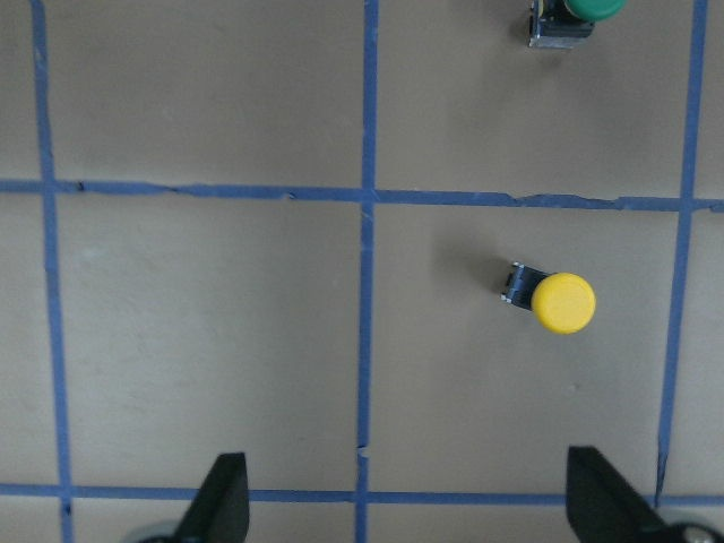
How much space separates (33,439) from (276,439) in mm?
194

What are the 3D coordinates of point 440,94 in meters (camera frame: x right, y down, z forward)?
(0.055, -0.128, 0.381)

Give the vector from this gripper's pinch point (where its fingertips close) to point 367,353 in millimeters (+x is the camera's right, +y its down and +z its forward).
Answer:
(-10, 6, 247)

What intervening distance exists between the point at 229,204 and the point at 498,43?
227mm

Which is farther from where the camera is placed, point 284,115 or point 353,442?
point 353,442

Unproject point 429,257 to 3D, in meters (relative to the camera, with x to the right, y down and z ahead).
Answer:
(0.049, -0.011, 0.397)

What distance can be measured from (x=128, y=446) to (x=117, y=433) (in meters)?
0.01

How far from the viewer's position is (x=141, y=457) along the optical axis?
419 millimetres

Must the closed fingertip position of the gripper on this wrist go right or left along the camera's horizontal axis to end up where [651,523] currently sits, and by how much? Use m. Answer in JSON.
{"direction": "right", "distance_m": 0.048}

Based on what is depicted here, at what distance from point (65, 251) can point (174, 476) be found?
0.20m

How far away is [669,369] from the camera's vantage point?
40.9 centimetres

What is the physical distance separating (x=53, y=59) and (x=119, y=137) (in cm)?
7.1

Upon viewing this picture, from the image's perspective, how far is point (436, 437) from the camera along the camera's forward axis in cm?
41.7

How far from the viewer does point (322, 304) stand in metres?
0.40

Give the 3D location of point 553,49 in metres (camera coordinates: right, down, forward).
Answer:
(0.135, -0.159, 0.376)

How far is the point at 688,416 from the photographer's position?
414mm

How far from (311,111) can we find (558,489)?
0.35 meters

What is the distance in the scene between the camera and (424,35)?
375 millimetres

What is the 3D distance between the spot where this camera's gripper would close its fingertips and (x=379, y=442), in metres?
0.27

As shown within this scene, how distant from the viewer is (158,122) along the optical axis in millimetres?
384

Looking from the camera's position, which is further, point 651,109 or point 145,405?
point 145,405

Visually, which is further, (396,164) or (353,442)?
(353,442)

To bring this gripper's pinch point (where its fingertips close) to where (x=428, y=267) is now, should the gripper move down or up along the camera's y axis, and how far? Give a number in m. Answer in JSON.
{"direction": "up", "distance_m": 0.061}

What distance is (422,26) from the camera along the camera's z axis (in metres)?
0.37

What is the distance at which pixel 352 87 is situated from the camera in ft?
1.25
